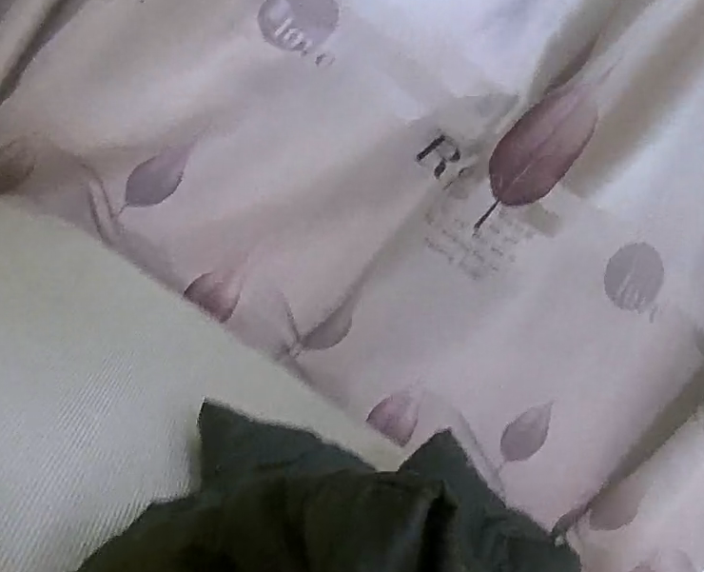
Input: What is the distance between the camera and point x=195, y=107? No need to be exact. Tell me briefly.
Output: 712 millimeters from the camera.
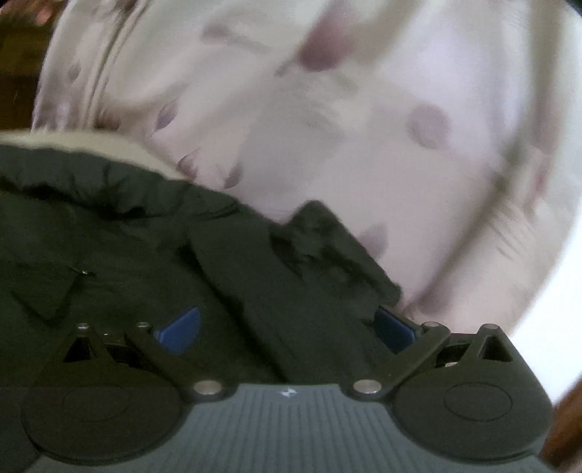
Input: What is the distance between the camera and point x=303, y=36? No need to be exact. Tell me briefly.
Output: 399 millimeters from the camera.
